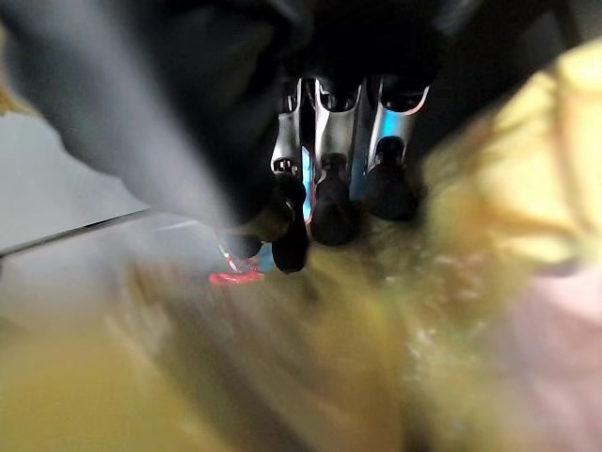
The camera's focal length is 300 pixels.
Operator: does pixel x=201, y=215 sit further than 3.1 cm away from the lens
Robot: yes
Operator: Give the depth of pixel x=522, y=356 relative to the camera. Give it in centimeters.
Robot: Depth: 11.6 cm.
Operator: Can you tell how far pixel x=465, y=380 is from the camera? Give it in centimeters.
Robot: 12.2 cm or so.
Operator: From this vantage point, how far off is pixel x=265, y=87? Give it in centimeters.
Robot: 6.3 cm or so.
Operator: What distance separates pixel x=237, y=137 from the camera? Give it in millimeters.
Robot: Pixel x=237, y=137 sits about 63 mm away.
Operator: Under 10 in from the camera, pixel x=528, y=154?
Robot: yes
